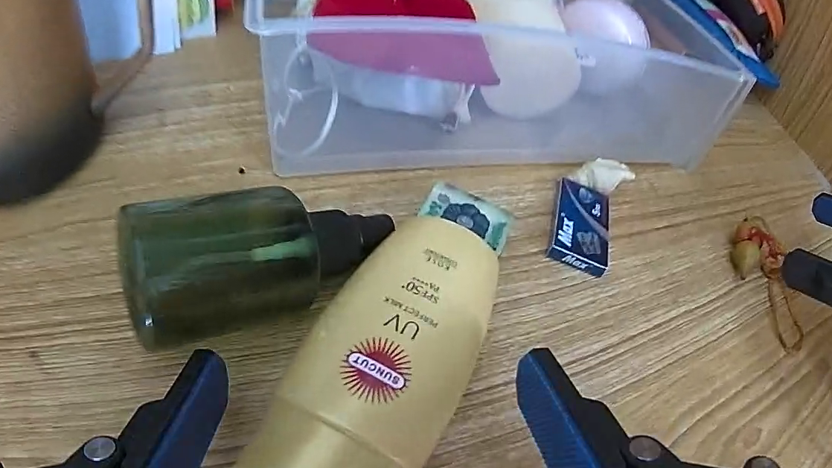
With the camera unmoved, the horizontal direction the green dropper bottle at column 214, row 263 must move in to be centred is right.
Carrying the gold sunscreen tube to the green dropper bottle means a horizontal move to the left in the frame.
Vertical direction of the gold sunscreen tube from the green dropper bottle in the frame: down
